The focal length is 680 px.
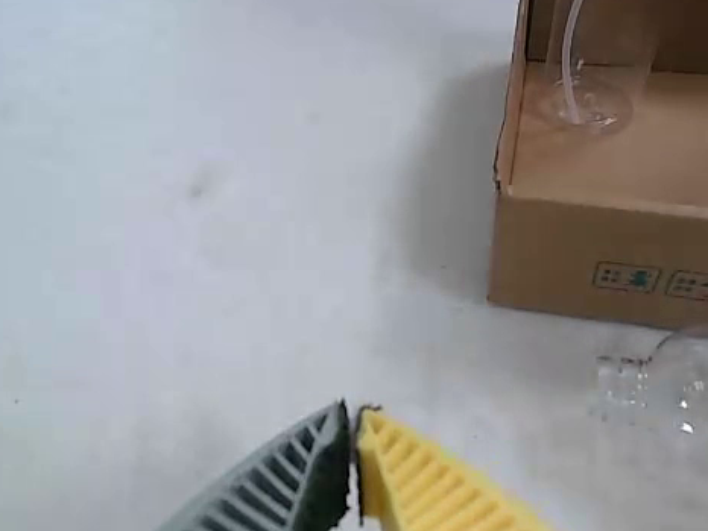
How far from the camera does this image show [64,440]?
24.3 cm

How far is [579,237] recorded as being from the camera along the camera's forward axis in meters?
0.216

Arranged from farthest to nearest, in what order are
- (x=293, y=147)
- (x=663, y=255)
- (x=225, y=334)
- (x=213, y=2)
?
1. (x=213, y=2)
2. (x=293, y=147)
3. (x=225, y=334)
4. (x=663, y=255)

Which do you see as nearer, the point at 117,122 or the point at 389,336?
the point at 389,336

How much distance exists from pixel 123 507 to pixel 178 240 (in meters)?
0.117

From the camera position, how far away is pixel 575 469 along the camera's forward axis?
0.212 m

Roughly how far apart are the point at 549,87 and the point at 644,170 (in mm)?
65

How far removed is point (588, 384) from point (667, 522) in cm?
5.1

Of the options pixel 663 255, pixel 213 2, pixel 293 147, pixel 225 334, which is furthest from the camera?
pixel 213 2

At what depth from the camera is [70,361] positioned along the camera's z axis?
0.872ft

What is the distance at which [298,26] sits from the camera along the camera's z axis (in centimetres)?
39.9

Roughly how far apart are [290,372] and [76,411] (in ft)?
0.253

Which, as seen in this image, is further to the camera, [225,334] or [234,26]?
[234,26]

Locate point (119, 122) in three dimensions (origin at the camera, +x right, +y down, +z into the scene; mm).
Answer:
(-118, -72, 360)

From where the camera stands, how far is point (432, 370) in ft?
0.797

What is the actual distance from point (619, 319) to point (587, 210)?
0.184ft

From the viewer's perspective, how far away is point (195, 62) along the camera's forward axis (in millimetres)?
386

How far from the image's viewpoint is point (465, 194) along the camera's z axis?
0.980 feet

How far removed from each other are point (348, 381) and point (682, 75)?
0.226 m

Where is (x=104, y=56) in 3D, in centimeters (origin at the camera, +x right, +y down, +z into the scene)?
(-13.9, -11.6, 40.0)

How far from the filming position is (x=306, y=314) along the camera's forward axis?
0.267 m

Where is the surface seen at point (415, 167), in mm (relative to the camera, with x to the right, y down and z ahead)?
(28, -45, 313)
